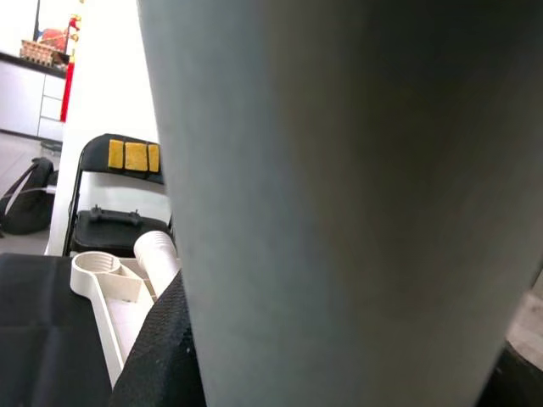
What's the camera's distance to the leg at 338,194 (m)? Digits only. 0.043
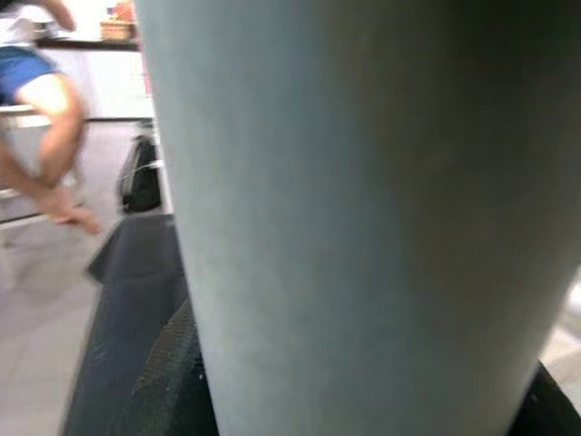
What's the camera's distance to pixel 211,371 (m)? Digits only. 0.061
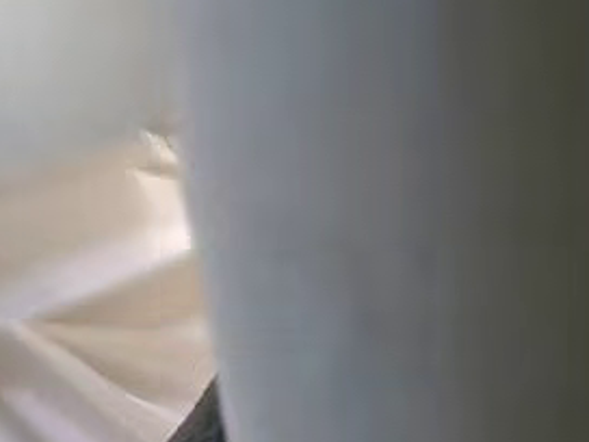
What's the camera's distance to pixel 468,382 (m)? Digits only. 0.050
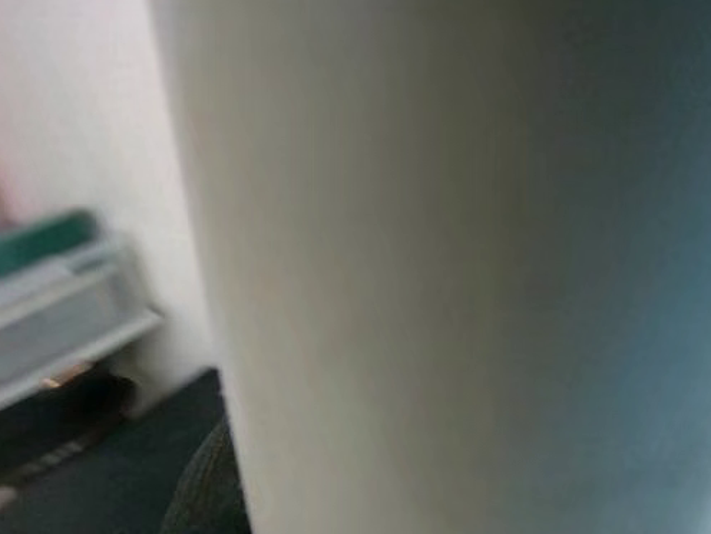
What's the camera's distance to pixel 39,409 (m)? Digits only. 0.777
